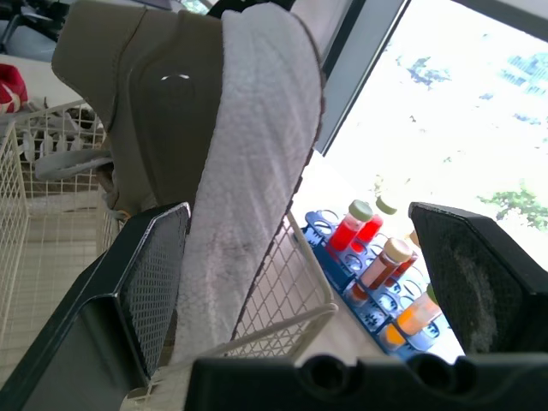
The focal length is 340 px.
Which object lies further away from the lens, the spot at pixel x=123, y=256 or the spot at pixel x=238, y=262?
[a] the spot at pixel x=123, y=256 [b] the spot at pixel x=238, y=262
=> b
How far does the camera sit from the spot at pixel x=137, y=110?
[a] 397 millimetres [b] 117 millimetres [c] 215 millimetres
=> b
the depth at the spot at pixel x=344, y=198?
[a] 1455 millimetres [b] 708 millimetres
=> b
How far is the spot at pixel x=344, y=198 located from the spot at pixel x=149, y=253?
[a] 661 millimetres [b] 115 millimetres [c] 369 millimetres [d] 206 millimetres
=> a
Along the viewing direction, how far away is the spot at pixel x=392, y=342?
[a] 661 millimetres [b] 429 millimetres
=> b
